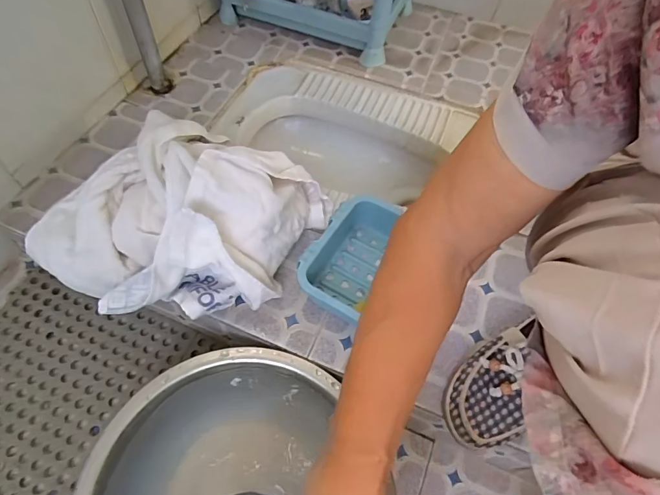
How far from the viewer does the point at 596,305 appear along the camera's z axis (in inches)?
6.78

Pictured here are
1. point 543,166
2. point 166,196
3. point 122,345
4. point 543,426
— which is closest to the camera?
point 543,426

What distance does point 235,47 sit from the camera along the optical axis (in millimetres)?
841

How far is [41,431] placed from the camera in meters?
0.52

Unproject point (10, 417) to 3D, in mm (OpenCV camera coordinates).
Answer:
(-428, 227, 522)

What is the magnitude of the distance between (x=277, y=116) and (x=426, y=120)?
28.6cm

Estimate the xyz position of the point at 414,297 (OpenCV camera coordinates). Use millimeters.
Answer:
(63, 38, 313)

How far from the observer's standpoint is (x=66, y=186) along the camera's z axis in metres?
0.62

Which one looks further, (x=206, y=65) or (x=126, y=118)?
(x=206, y=65)

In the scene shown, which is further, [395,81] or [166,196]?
[395,81]

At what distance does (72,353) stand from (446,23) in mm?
985

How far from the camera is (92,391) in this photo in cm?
55.0

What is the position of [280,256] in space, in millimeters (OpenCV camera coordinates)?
(-66, 12, 529)

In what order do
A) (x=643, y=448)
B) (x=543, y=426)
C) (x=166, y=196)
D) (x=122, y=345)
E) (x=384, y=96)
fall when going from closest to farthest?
(x=643, y=448), (x=543, y=426), (x=166, y=196), (x=122, y=345), (x=384, y=96)

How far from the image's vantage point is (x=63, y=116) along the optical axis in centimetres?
66.0

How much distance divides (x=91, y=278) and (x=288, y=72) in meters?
0.56

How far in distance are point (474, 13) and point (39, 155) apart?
0.96 metres

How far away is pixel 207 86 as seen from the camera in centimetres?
77.1

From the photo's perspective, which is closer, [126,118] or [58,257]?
[58,257]

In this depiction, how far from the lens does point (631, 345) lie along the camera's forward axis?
0.505ft

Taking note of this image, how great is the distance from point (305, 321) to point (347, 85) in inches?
19.98

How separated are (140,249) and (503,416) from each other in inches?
17.93

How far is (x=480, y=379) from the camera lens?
46.7cm
